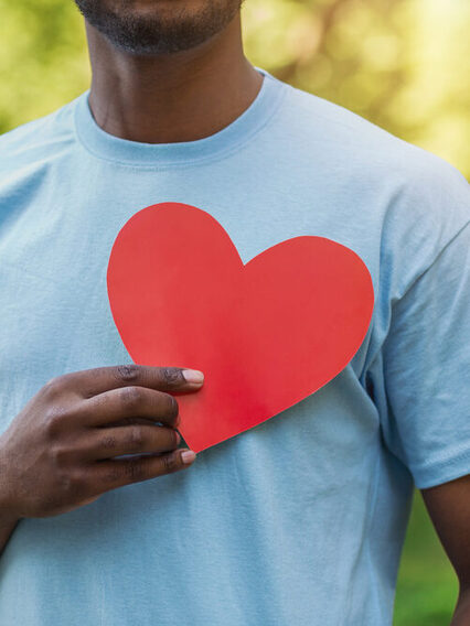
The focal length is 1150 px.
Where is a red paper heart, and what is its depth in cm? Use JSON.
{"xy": [235, 314], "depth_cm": 88.0}
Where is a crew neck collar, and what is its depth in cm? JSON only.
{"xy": [182, 148], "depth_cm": 92.7}
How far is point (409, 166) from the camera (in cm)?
89.8
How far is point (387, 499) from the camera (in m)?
0.941
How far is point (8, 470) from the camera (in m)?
0.874
